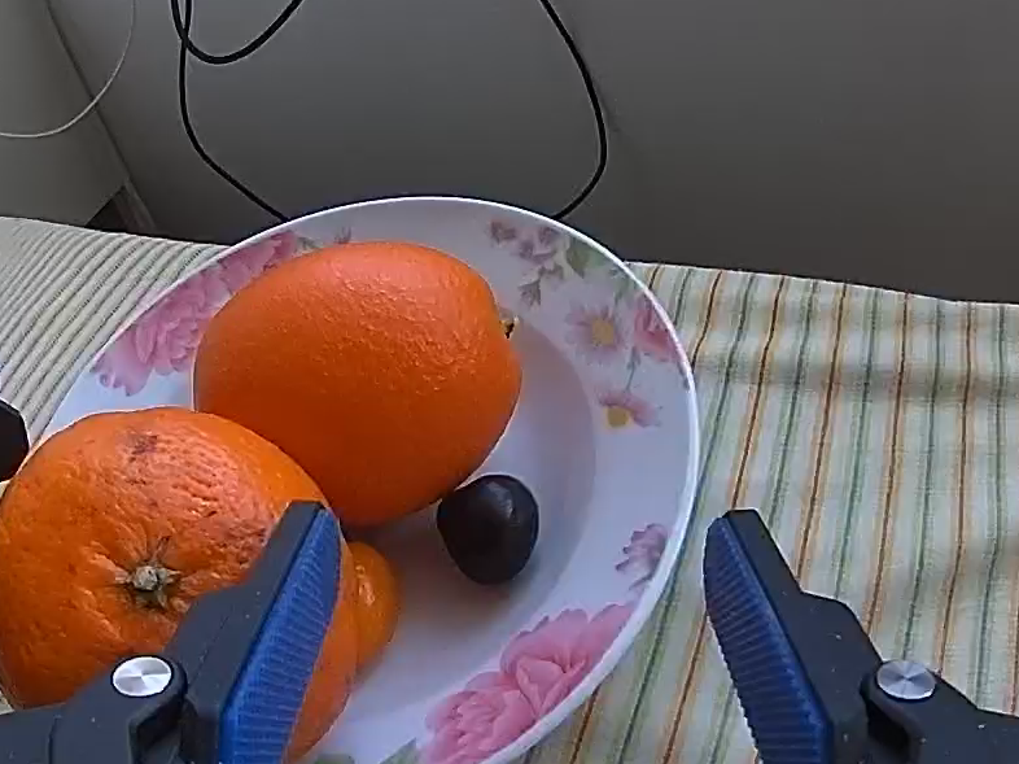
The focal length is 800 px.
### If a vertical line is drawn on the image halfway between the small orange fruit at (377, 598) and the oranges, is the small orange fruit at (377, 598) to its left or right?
right

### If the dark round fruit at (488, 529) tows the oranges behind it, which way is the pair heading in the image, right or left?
right

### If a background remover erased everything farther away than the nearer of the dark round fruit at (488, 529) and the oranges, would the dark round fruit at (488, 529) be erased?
yes

